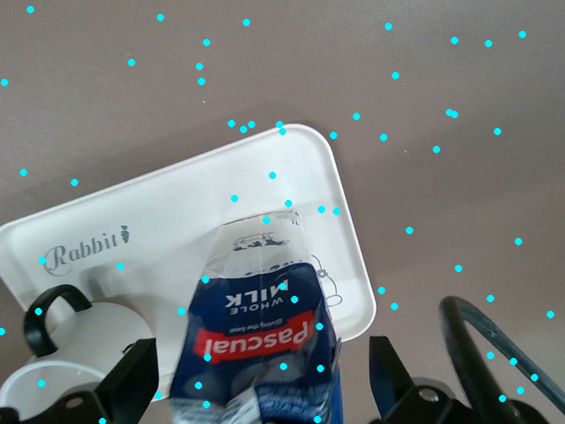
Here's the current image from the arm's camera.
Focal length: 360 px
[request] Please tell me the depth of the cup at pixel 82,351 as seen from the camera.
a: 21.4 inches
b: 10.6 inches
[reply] b: 10.6 inches
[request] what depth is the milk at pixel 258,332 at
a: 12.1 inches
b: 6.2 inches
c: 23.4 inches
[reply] b: 6.2 inches
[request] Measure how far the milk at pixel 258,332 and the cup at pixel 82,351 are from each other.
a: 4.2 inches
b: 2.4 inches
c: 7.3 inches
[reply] c: 7.3 inches
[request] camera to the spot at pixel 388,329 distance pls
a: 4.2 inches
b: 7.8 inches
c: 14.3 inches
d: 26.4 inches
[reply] c: 14.3 inches
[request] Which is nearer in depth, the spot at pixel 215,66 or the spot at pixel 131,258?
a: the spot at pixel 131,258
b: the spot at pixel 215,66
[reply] b: the spot at pixel 215,66
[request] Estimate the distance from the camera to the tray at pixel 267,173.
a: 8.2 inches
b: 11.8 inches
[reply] b: 11.8 inches
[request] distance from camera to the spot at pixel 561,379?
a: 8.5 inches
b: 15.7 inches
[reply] b: 15.7 inches
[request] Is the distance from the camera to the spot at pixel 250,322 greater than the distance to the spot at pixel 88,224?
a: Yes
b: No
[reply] b: No
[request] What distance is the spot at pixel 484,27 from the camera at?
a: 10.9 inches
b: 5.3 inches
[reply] a: 10.9 inches
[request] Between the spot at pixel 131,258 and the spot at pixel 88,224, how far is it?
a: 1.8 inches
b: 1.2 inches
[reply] a: 1.8 inches
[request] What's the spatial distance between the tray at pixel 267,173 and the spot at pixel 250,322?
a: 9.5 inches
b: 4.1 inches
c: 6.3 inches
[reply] c: 6.3 inches
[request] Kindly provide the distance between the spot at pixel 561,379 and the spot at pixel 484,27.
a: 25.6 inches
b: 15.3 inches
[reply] b: 15.3 inches
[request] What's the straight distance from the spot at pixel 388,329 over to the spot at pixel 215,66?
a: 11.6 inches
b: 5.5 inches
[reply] a: 11.6 inches
